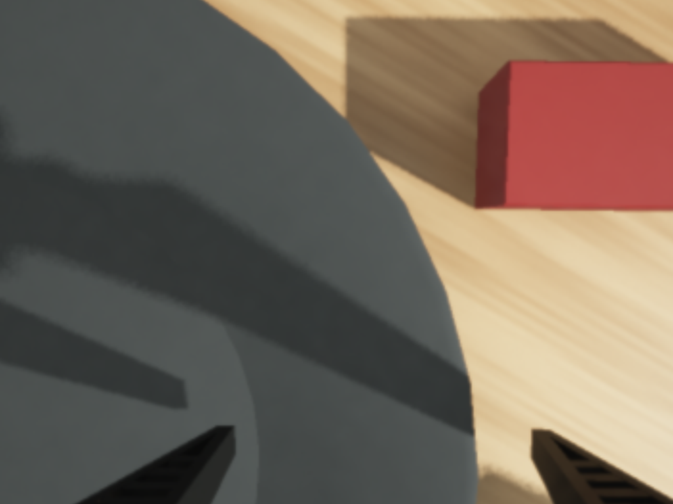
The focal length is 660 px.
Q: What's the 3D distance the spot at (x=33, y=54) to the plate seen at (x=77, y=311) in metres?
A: 0.057 m
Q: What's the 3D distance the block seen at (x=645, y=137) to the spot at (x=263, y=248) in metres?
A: 0.080 m
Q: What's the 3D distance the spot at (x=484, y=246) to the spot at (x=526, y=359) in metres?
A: 0.029 m
